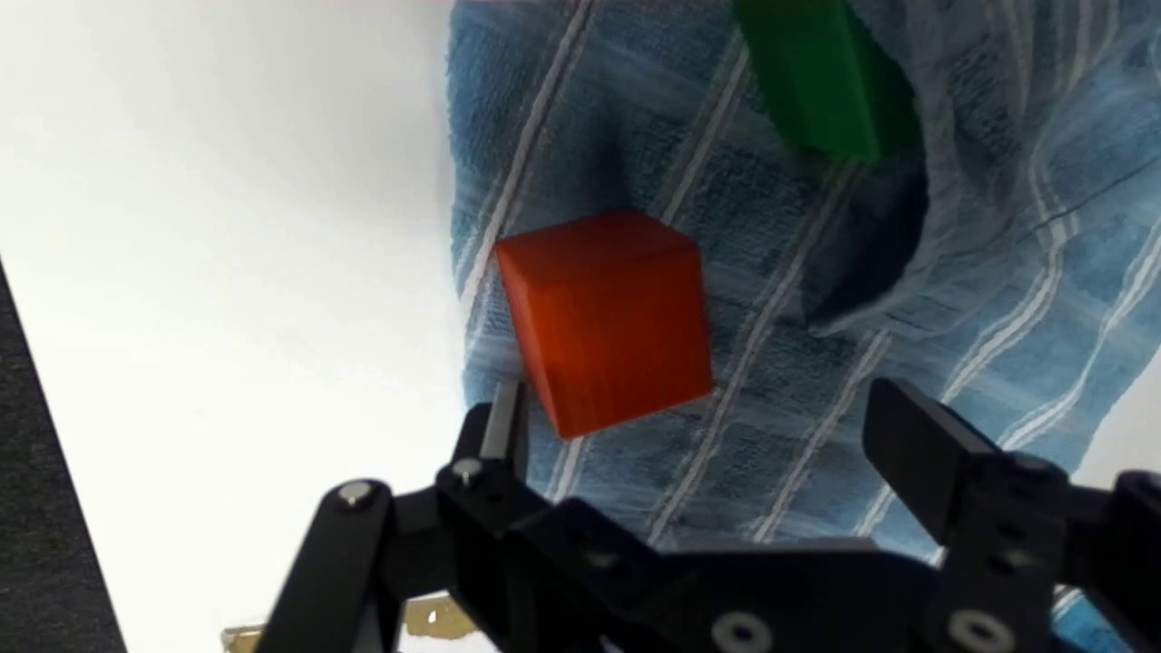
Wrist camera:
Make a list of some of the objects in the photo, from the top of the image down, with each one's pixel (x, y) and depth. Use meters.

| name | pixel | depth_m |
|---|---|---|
| green block | [826, 86] | 0.173 |
| red cube | [608, 316] | 0.168 |
| blue striped cloth | [1087, 329] | 0.284 |

